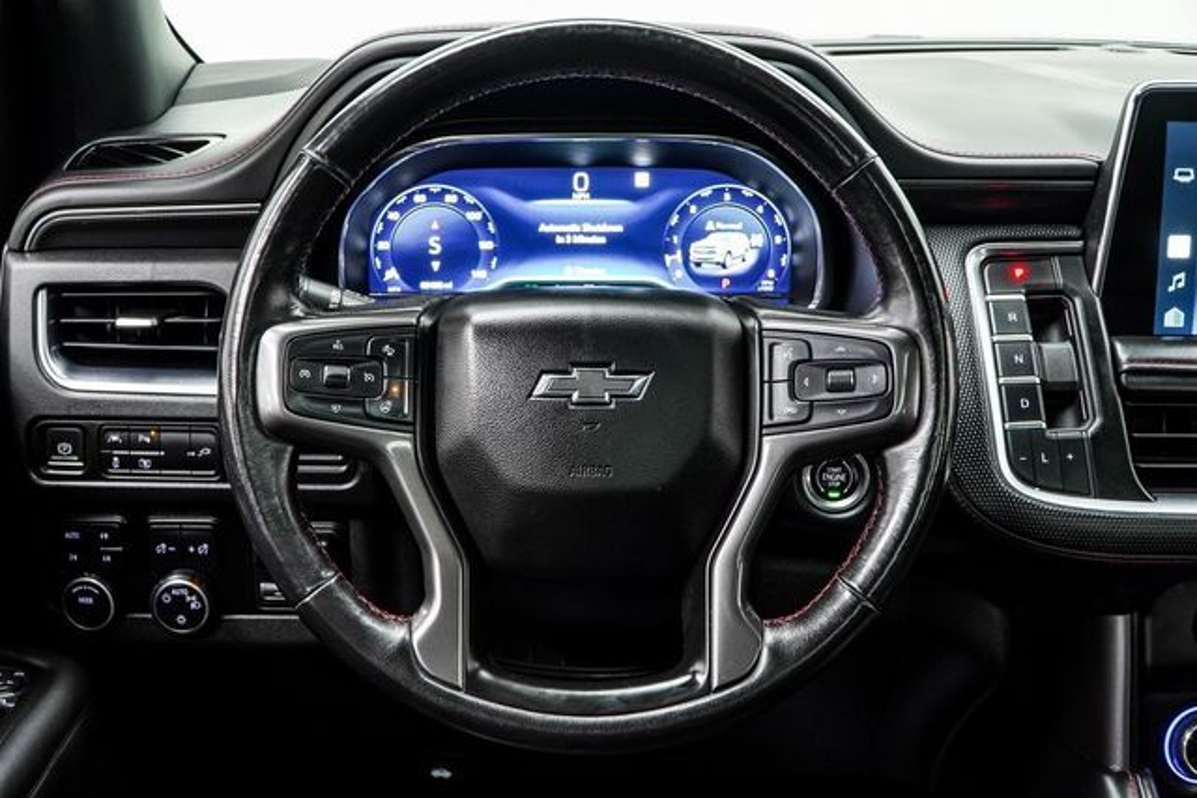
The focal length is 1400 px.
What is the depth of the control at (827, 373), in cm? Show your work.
Edge pixels: (762, 379), (891, 379)
Physical size ≈ 6.9 cm
Size in the image = 891 - 762 = 129 px
Distance = focal length * physical size / size in the image = 1400 * 6.9 / 129 = 74.9 cm
